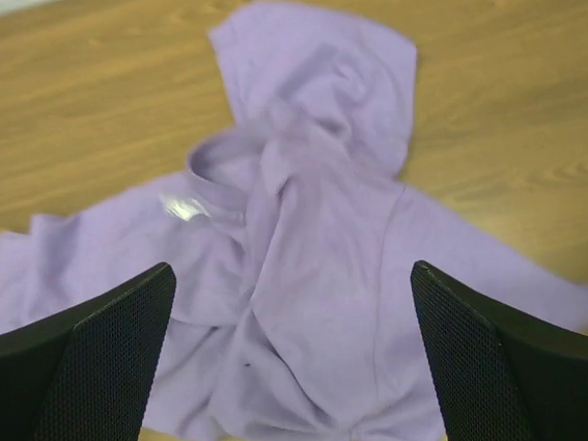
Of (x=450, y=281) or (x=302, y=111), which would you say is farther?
(x=302, y=111)

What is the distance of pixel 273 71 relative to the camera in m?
0.352

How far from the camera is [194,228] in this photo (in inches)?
14.21

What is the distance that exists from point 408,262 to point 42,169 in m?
0.358

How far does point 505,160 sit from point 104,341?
0.321 m

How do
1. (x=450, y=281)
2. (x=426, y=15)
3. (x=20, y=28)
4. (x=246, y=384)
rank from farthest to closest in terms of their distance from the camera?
1. (x=20, y=28)
2. (x=426, y=15)
3. (x=246, y=384)
4. (x=450, y=281)

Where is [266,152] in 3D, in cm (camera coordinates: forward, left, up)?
(32.6, 2.2, 5.5)

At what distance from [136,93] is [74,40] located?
0.335ft

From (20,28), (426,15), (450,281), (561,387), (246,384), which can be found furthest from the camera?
(20,28)

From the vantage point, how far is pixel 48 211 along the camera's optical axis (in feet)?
1.294

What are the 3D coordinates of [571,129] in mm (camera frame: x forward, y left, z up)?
(318, -224, 74)

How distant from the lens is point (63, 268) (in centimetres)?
37.8

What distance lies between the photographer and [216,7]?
40.2 cm

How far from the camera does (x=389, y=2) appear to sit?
0.368 metres

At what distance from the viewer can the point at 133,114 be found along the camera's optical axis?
1.300 ft

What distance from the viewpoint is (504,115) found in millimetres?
330

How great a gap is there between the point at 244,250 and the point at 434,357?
0.230 metres

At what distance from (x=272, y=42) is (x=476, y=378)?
0.340m

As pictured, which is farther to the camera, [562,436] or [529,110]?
[529,110]

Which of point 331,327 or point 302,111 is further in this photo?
point 302,111

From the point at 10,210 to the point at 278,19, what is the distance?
31.6 centimetres

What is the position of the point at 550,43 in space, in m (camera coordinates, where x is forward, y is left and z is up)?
(0.334, -0.217, 0.150)

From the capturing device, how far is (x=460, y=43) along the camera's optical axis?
1.143ft
